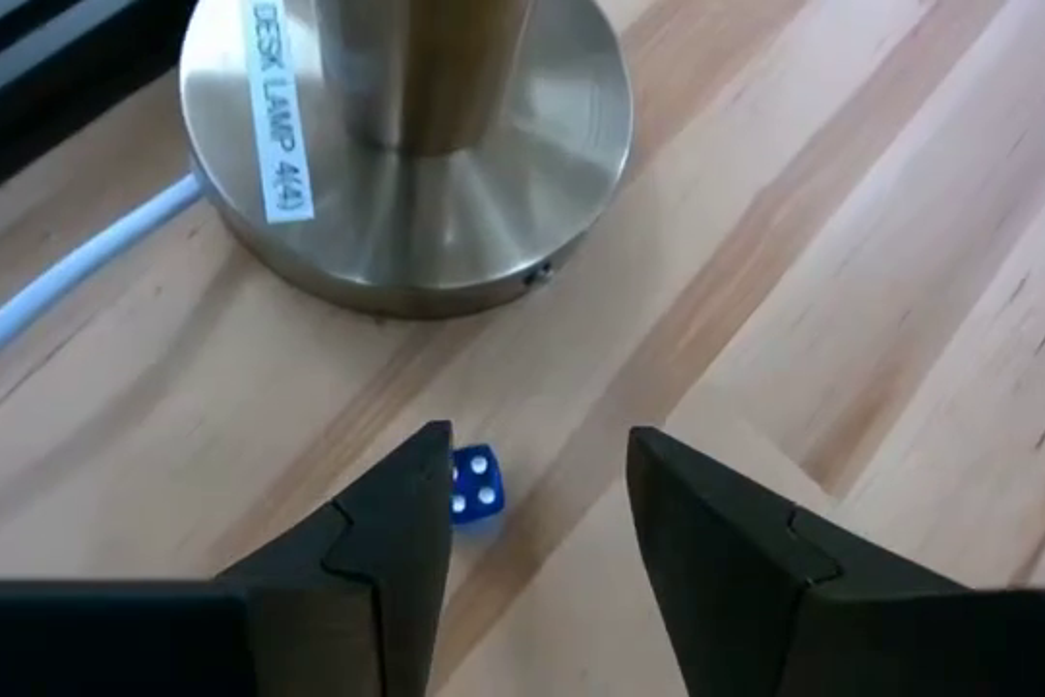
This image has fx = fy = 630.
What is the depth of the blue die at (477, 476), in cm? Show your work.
Real span ≈ 1.4 cm
Edge pixels: (477, 446), (477, 519)
Apparent span = 519 − 446 = 73 px
Distance from the camera = focal length × real span / apparent span = 630 × 1.4 / 73 = 12.1 cm
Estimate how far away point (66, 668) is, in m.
0.036
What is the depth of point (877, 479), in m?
0.144
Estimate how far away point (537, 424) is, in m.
0.136
